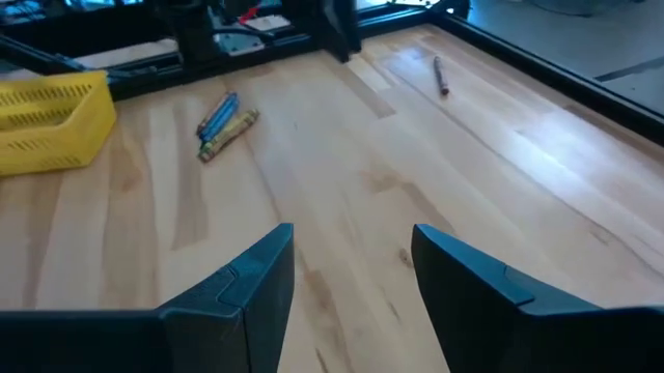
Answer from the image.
Which one is closer up, the spot at pixel 405,119 or the spot at pixel 53,233?
spot at pixel 53,233

how much deeper in the frame is the spot at pixel 605,112 than the spot at pixel 331,203
Answer in centimeters. No need to be exact. Leave out the unit.
6

What's the camera depth reading for the spot at pixel 234,176? Answer in centimeters. No need to be exact. Leave out the unit.
32

What's the z-distance of the spot at pixel 219,219 from the camera? Answer in centimeters. No need to be exact. Leave out the unit.
29

Estimate the real-world distance between the spot at pixel 219,219 and the spot at pixel 405,119. Answer in centimeters. No need to be exact. Leave out the unit.
22

Estimate the camera's range to the spot at pixel 606,210. Answer in centimeters. No need to be exact. Leave out the unit.
26

